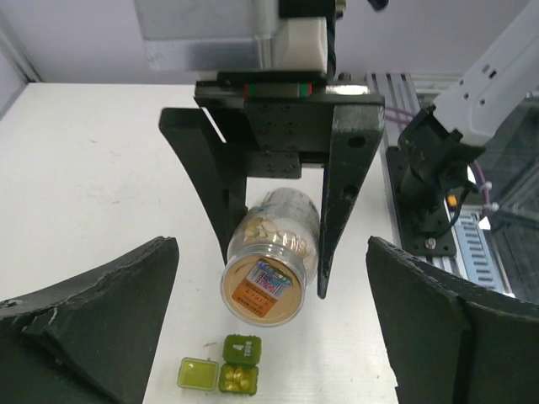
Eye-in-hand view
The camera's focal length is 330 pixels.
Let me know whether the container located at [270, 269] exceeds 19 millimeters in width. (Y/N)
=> Y
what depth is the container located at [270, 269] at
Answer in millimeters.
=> That's 147 millimeters.
